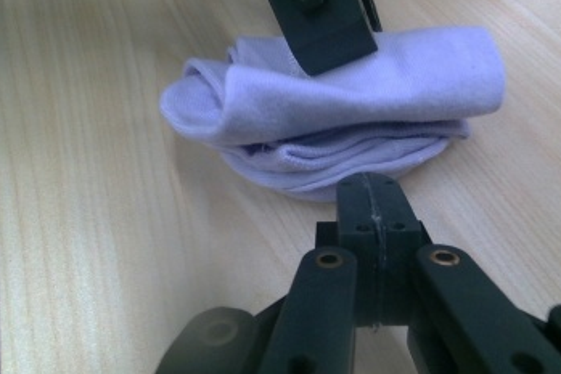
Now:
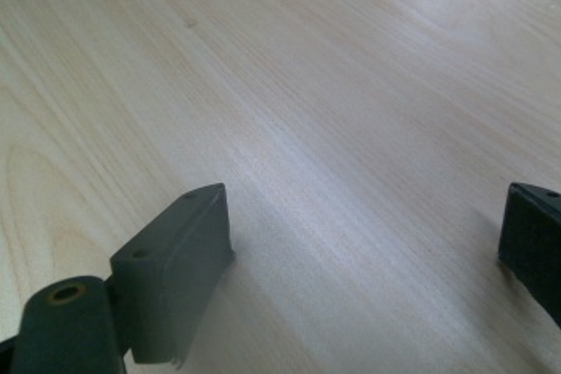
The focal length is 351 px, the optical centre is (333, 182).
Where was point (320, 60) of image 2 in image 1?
hidden
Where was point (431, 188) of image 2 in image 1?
out of view
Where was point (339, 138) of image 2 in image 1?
[474, 159]
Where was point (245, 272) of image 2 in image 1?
hidden
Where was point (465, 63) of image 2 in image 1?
out of view
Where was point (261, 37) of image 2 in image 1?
hidden
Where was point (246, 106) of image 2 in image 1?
hidden
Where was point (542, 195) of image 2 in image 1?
on the gripper
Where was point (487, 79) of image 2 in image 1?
out of view
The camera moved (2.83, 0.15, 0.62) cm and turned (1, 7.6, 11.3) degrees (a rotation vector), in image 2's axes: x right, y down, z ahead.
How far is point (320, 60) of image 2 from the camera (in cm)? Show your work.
Same point in image 1: hidden, so can't triangulate
Depth by eye: about 14.1 cm
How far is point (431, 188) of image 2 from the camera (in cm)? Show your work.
Same point in image 1: out of view, so can't triangulate
Depth by eye: about 11.2 cm
